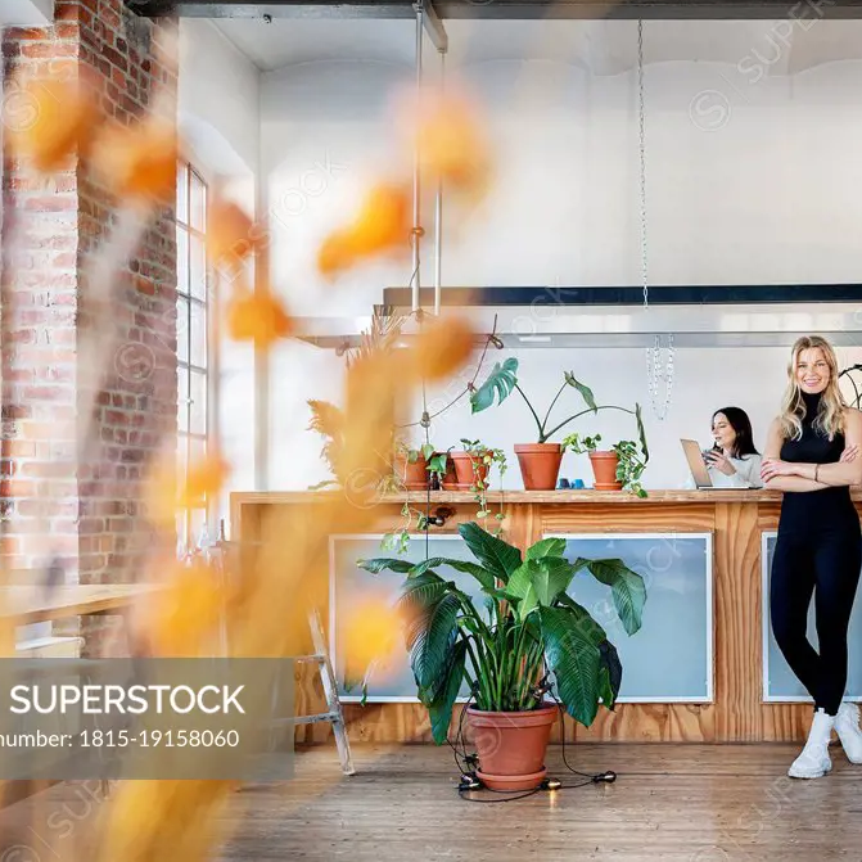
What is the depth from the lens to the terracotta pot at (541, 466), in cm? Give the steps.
Edge pixels: (514, 452), (563, 452)
Actual span across the line of sight: about 17.9 cm
Span in the image = 563 - 514 = 49 px
Focal length: about 1230 px
Depth = focal length * actual span / span in the image = 1230 * 17.9 / 49 = 449.3 cm
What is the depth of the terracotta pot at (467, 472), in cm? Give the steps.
Edge pixels: (449, 459), (491, 459)
Actual span across the line of sight: about 15.3 cm
Span in the image = 491 - 449 = 42 px
Depth = focal length * actual span / span in the image = 1230 * 15.3 / 42 = 448.1 cm
